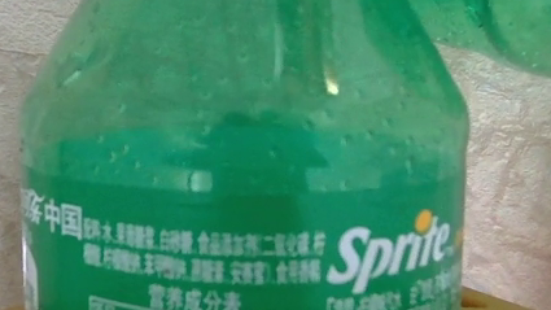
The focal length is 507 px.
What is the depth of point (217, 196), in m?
0.051
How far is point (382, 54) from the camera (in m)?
0.061
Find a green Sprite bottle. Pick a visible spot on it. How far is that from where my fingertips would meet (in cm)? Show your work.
Where the fingertips would meet: at (242, 307), depth: about 9.4 cm
Green Sprite bottle: at (244, 205), depth: about 5.1 cm
Forward = object depth - fingertip depth = 5.1 - 9.4 = -4.3 cm
Right of the fingertips: about 0.0 cm
Down from the fingertips: about -2.6 cm
Total distance = sqrt(forward^2 + right^2 + down^2) = sqrt((-4.3)^2 + 0.0^2 + (-2.6)^2) = 5.0 cm
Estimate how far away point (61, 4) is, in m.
0.098
